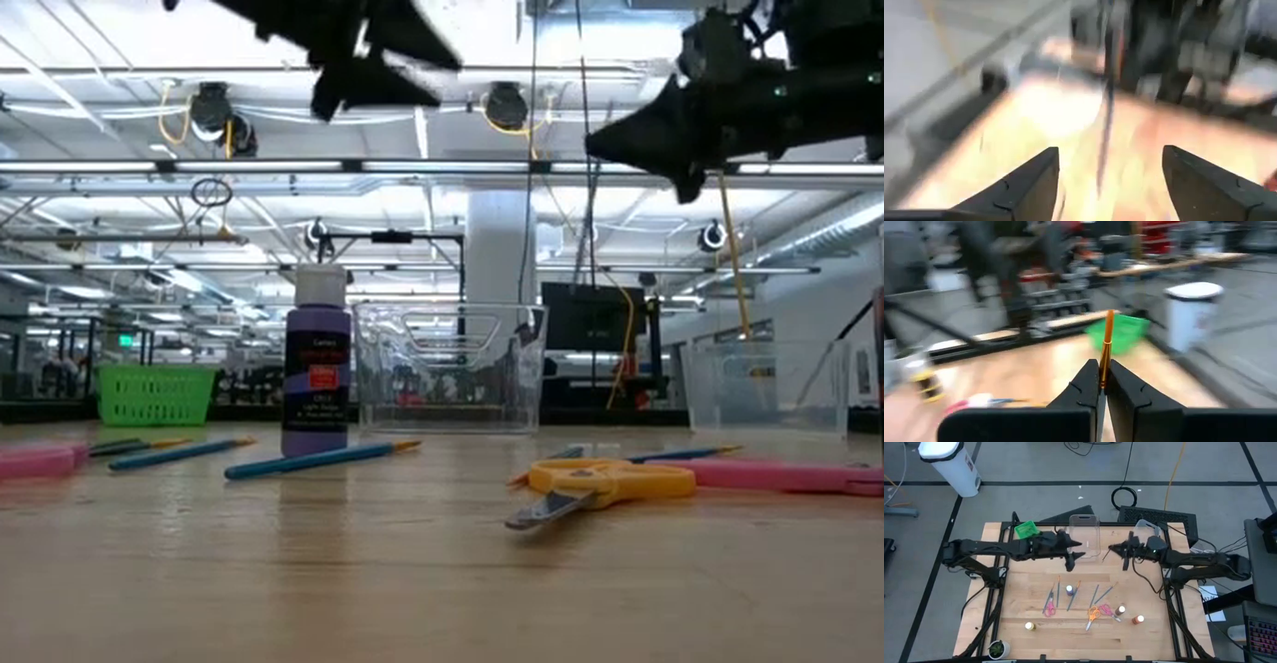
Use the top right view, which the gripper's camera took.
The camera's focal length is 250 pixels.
### What's the spacing between the jaw tips and the brush at (1108, 115)?
[A] 647 millimetres [B] 422 millimetres [C] 275 millimetres
[B]

